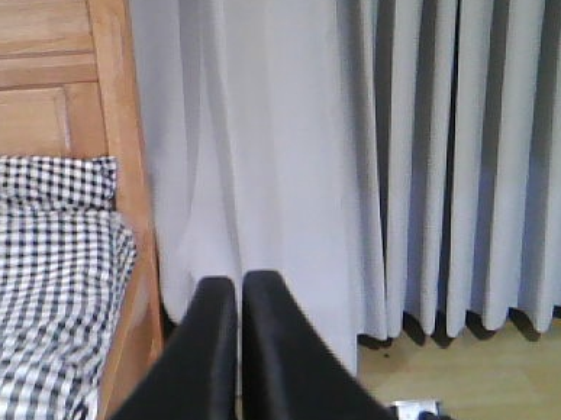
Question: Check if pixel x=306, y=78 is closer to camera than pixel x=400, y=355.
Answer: Yes.

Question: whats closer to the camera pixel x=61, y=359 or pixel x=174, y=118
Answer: Pixel x=61, y=359.

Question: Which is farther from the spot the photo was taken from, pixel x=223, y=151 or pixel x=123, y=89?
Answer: Pixel x=223, y=151.

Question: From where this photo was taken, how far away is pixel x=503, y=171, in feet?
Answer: 5.2 ft.

